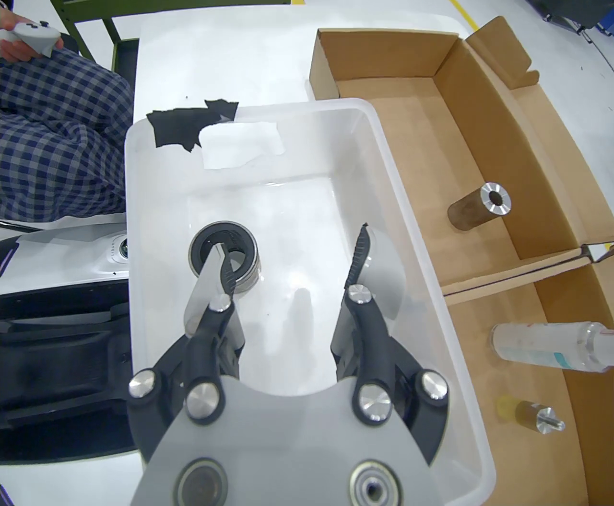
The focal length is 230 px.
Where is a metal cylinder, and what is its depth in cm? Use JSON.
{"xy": [480, 206], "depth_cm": 23.0}
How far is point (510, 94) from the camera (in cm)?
35.2
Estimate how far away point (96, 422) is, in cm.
42.9
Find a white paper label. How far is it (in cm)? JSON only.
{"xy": [239, 143], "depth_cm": 28.6}
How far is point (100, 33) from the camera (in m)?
1.120
